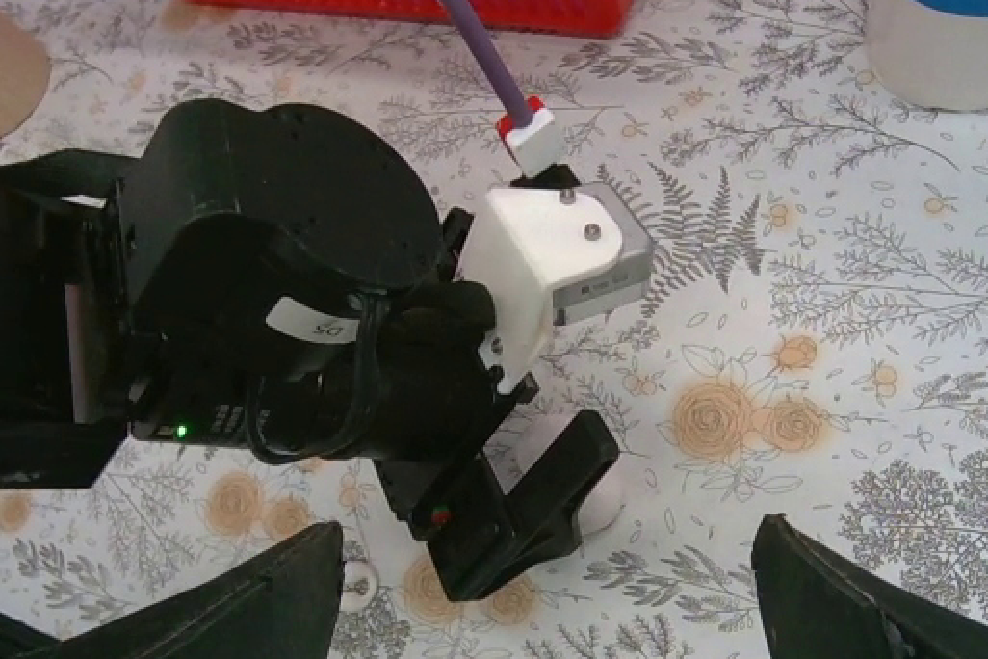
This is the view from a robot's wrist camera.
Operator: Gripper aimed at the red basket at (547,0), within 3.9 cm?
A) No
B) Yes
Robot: A
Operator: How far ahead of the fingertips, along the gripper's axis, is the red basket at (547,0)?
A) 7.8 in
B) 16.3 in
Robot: B
